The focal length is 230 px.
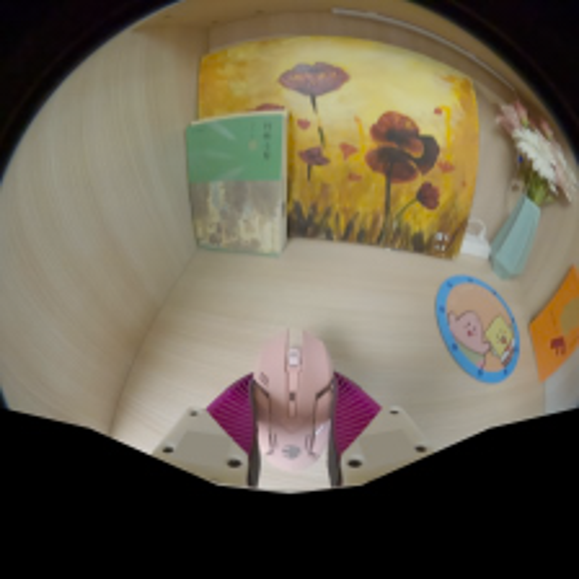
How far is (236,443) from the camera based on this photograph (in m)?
0.076

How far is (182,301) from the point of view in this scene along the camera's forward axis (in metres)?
0.329

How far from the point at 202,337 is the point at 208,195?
0.756 ft

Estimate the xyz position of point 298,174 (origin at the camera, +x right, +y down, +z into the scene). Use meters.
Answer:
(0.014, -0.185, 0.333)

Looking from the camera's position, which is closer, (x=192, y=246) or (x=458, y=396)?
(x=458, y=396)

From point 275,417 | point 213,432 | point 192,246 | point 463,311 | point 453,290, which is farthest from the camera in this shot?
point 192,246

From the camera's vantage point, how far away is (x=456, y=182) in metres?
0.265

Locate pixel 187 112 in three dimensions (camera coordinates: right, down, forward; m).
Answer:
(-0.173, -0.298, 0.259)

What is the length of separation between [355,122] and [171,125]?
28.2 cm

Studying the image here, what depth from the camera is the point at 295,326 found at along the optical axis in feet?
0.958

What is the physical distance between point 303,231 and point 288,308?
0.155 metres

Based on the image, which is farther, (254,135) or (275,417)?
(254,135)

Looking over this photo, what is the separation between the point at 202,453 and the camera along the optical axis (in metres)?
0.065

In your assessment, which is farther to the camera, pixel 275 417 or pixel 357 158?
pixel 357 158

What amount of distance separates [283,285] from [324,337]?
10.5cm

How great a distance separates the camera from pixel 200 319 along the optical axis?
30.5cm

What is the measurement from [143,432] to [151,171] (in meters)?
0.349

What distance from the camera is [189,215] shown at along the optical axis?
365 mm

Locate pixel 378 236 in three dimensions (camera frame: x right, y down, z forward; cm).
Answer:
(15.4, -9.1, 36.5)

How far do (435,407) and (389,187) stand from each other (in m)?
0.325

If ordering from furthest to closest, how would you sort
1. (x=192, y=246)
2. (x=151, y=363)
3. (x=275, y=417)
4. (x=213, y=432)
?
1. (x=192, y=246)
2. (x=151, y=363)
3. (x=275, y=417)
4. (x=213, y=432)

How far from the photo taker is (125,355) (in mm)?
239

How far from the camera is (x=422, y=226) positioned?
33.2 cm
